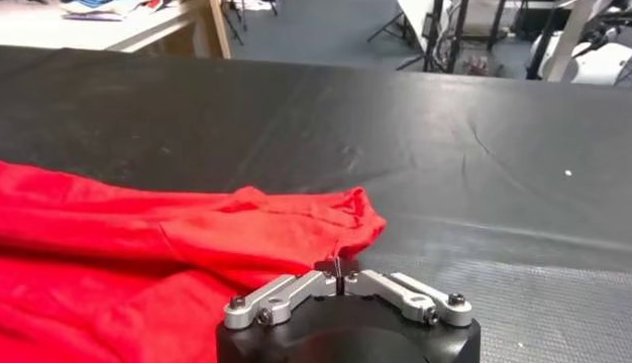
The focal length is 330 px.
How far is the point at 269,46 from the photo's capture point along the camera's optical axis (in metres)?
3.19

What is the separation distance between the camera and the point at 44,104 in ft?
1.73

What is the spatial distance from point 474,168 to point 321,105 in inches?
9.03

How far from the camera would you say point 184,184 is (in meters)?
0.36

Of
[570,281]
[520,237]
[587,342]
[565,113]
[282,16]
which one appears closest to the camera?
[587,342]

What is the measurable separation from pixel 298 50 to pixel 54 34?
243.0cm

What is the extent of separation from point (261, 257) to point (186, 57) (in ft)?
1.80

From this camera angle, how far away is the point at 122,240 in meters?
0.26

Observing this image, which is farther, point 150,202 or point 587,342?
point 150,202

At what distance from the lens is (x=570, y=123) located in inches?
16.82

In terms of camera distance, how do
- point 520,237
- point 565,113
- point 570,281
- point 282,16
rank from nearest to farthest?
1. point 570,281
2. point 520,237
3. point 565,113
4. point 282,16

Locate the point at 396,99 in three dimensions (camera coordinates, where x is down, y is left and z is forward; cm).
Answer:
(-12.2, -11.9, 49.4)

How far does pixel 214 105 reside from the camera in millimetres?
502

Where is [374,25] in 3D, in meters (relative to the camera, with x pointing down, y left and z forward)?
(-1.667, -0.622, 3.557)

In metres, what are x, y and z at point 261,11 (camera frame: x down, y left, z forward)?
(-2.134, 0.678, 4.191)

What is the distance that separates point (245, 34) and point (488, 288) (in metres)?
3.74

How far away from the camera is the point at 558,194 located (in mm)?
329

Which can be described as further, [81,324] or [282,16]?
[282,16]

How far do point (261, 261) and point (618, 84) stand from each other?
293.6cm

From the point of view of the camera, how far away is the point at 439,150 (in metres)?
0.39

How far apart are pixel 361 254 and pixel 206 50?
121.6 centimetres

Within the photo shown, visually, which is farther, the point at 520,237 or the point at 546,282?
the point at 520,237

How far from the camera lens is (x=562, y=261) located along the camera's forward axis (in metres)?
0.27
